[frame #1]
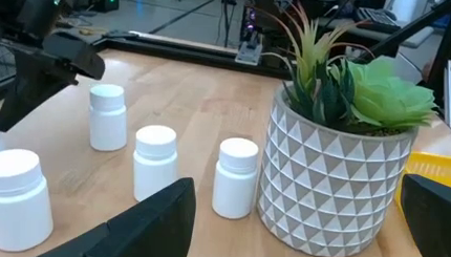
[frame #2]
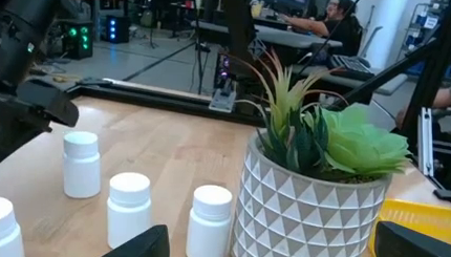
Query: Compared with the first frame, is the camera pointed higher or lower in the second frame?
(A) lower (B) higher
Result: (B) higher
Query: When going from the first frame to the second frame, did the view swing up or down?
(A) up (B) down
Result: (A) up
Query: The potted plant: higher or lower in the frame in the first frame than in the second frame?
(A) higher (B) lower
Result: (A) higher
